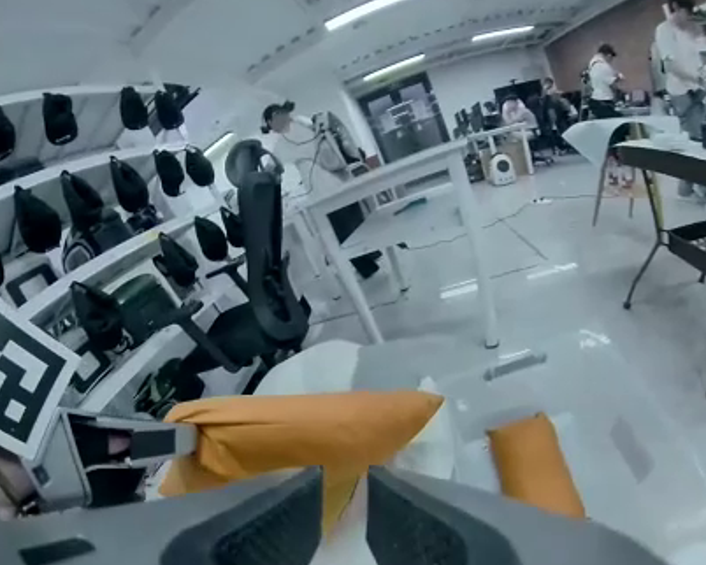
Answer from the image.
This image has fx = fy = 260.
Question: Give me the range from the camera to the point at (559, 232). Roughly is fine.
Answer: 169 cm

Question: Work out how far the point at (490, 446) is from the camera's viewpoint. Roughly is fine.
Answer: 63 cm

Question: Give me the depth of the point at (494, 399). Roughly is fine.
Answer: 63 cm

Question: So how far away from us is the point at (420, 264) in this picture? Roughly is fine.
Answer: 212 cm

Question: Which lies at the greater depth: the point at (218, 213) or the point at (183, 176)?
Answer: the point at (218, 213)

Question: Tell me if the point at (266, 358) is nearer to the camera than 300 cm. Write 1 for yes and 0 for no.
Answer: 1

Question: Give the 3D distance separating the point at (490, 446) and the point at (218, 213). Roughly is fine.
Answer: 183 cm

